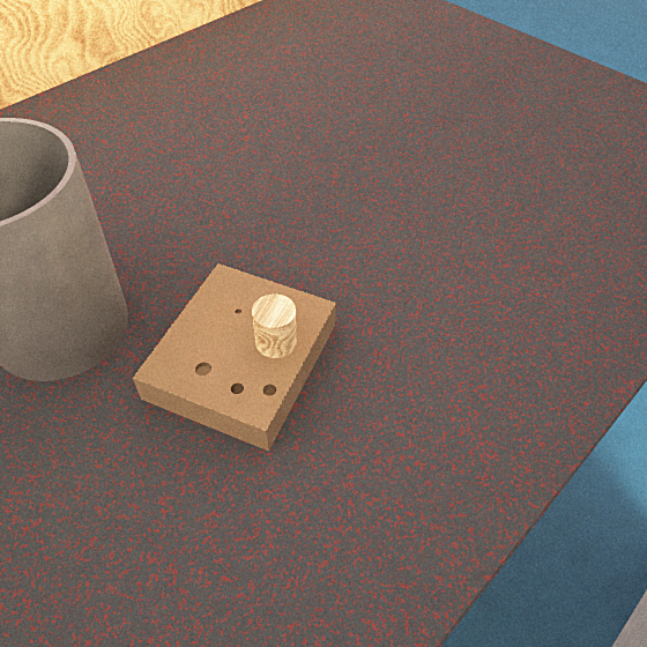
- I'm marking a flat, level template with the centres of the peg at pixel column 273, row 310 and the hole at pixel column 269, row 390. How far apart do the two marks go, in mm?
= 46
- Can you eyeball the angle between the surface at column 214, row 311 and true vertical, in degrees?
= 90
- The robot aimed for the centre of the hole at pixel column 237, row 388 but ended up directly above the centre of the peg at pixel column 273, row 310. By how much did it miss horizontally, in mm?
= 53
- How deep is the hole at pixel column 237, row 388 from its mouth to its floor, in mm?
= 9
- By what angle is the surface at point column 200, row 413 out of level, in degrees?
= 90
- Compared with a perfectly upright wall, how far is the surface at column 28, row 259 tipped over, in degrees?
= 1
